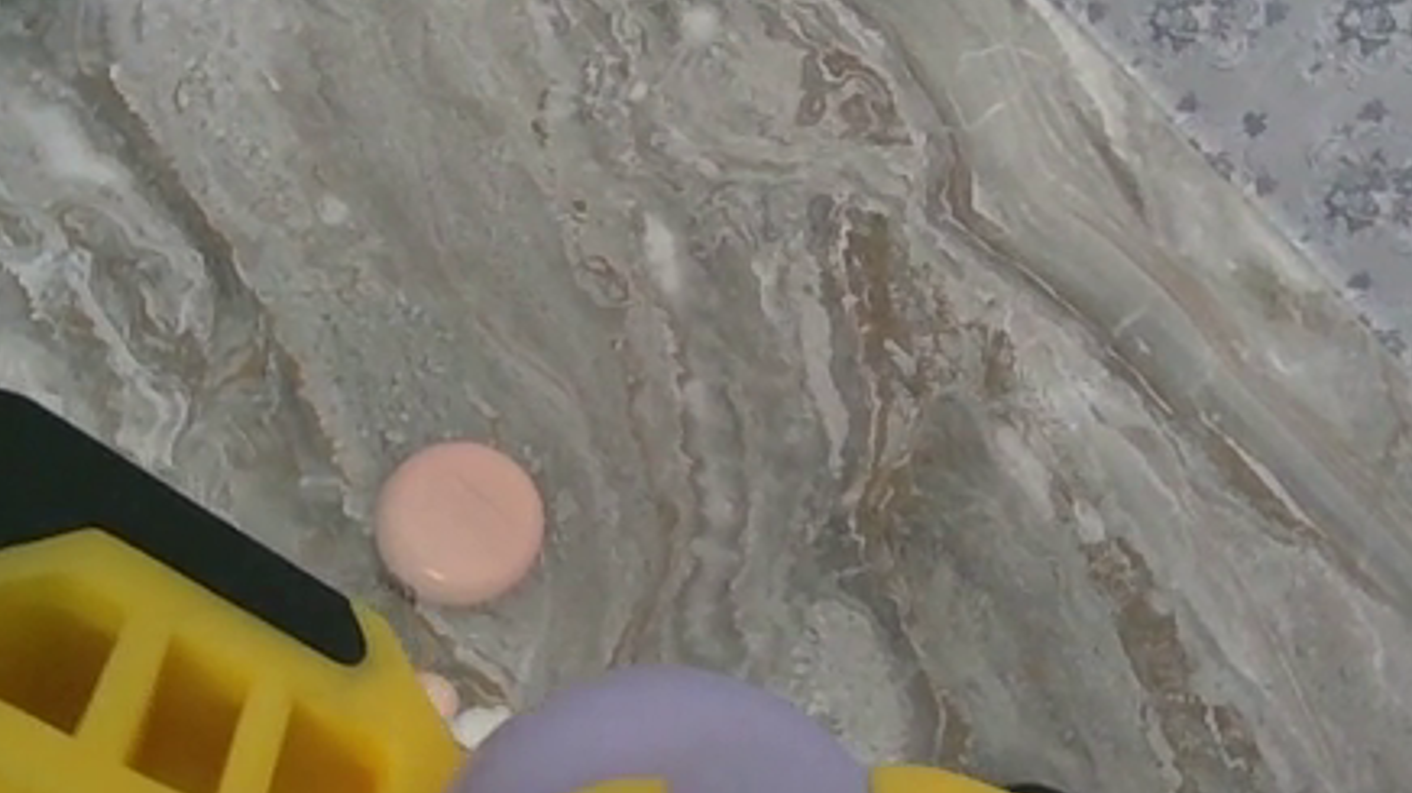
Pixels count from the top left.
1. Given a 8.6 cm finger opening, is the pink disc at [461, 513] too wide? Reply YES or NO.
NO
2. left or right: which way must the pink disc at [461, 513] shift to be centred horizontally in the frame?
right
